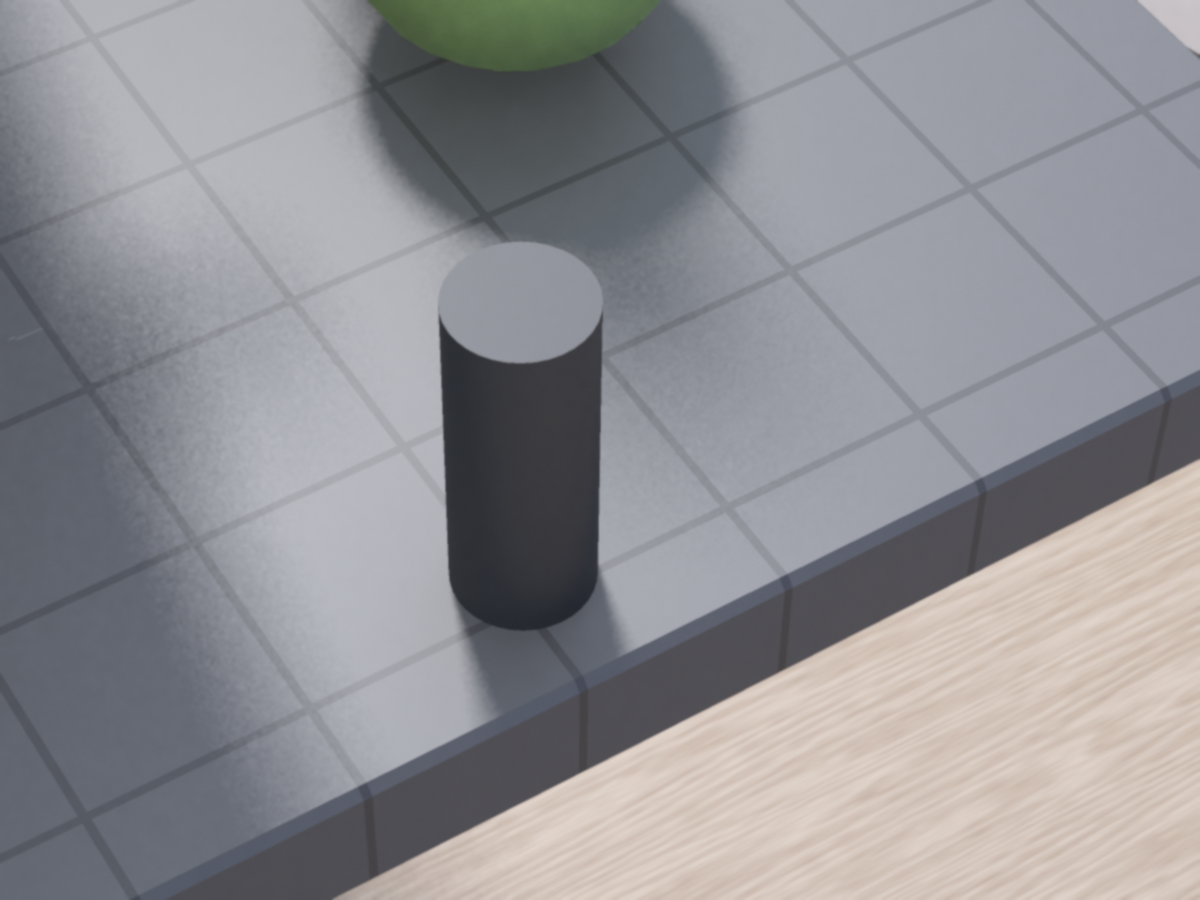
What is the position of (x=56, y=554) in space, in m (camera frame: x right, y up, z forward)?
(-0.102, -0.020, 0.613)

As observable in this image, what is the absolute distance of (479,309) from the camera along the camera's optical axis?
554mm

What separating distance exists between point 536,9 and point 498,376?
13.3cm

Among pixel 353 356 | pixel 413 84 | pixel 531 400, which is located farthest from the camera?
pixel 413 84

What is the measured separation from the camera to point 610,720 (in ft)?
1.998

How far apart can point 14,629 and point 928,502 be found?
17.4cm

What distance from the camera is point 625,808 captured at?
1.419 metres

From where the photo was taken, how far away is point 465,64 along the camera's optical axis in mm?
680

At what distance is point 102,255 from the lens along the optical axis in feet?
2.175

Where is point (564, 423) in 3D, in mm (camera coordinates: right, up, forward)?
(-6, 5, 561)

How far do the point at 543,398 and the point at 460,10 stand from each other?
0.440 feet

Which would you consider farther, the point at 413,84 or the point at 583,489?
the point at 413,84

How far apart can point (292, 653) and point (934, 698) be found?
88.8 cm

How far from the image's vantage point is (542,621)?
601 mm

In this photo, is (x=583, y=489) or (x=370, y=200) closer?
(x=583, y=489)

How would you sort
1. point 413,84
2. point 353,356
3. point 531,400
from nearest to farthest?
point 531,400
point 353,356
point 413,84

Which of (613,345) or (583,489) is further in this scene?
(613,345)

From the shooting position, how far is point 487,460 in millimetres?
567

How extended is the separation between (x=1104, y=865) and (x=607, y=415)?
2.681 ft

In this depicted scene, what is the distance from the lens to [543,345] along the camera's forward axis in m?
0.549

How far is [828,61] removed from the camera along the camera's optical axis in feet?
2.305

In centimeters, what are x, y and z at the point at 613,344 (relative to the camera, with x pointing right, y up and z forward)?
(0.3, 2.1, 64.9)

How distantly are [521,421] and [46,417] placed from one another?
12.2 centimetres
